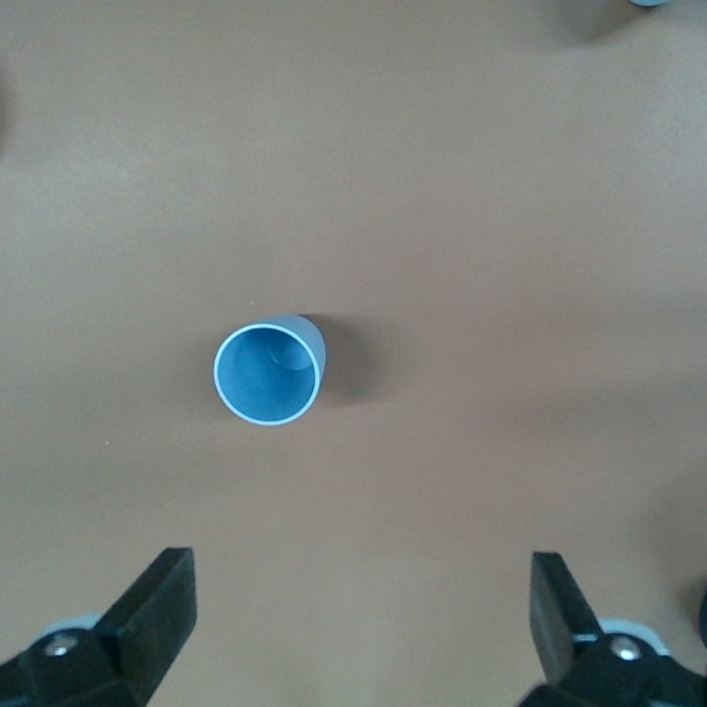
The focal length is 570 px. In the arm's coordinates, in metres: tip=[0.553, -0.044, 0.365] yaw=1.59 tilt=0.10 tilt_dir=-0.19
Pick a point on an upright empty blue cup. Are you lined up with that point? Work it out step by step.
Upright empty blue cup: pixel (268, 373)
Where the gripper would land: (398, 336)
Gap right in the picture ≈ -0.116 m
Gap up in the picture ≈ -0.029 m
Picture right, in the arm's axes = (cos(yaw), sin(yaw)) = (cos(1.59), sin(1.59)) = (-0.019, 1.000)
Picture up, in the arm's axes = (-sin(yaw), cos(yaw)) = (-1.000, -0.019)
Move = gap right × picture right + gap up × picture up = -0.116 × (-0.019, 1.000) + (-0.029) × (-1.000, -0.019) = (0.031, -0.115) m
Target = tip + move = (0.553, -0.044) + (0.031, -0.115) = (0.584, -0.159) m
Length of the move = √(0.031² + (-0.115)²) = 0.119 m
Lined up (within 0.02 m)? 0.119 ≥ 0.02, so no
